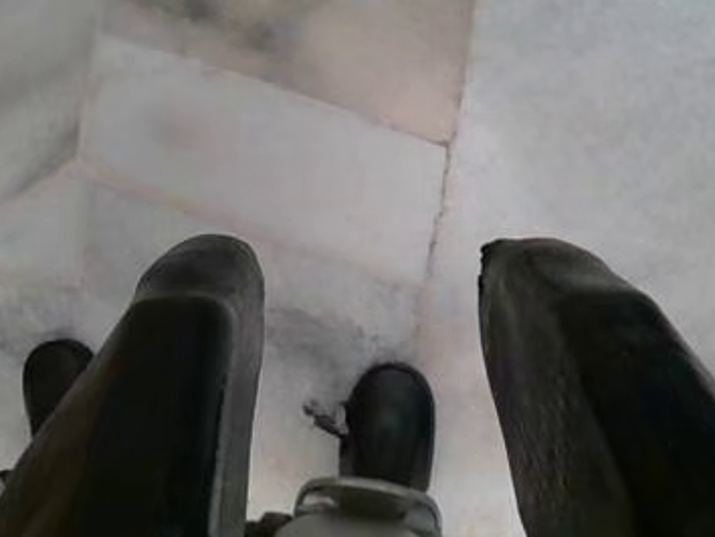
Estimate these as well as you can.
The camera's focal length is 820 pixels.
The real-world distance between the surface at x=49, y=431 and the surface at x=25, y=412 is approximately 0.659 metres.
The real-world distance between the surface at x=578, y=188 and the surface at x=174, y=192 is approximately 0.321 metres.
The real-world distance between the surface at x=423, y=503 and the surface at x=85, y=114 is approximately 0.470 metres.
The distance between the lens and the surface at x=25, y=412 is 0.669 metres.
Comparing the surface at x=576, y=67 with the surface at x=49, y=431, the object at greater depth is the surface at x=576, y=67.
